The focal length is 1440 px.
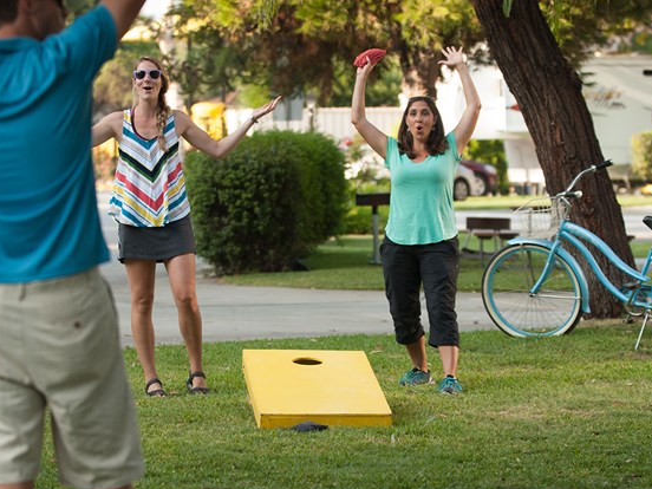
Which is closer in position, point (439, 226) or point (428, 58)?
point (439, 226)

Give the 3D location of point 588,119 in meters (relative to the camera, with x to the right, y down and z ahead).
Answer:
(2.19, -1.04, 12.03)

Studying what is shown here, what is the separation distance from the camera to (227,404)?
834cm

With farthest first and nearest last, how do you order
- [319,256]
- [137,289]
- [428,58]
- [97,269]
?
[428,58], [319,256], [137,289], [97,269]

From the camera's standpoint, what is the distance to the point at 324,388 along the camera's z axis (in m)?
8.04

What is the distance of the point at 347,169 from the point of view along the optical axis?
24.8 metres

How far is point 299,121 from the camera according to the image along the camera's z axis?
5703 cm

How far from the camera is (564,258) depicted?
11.2m

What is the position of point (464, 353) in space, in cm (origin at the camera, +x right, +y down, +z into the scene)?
(102, 80, 1057)

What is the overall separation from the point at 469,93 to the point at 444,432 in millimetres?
2216

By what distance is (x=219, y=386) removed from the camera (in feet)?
29.6

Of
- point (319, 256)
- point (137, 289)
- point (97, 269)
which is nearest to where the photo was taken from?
point (97, 269)

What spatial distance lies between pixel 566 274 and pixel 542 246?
0.31 metres

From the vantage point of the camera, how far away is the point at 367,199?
61.5ft

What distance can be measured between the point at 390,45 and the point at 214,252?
301 inches

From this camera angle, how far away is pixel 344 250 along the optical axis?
22.8 meters

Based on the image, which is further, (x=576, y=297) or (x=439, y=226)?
(x=576, y=297)

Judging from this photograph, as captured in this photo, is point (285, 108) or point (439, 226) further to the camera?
point (285, 108)

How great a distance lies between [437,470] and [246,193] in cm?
1123

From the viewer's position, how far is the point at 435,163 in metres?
8.91

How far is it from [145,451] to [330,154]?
13859 millimetres

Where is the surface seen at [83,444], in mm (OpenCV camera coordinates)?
(-684, 564, 4025)

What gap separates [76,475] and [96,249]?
0.64 meters
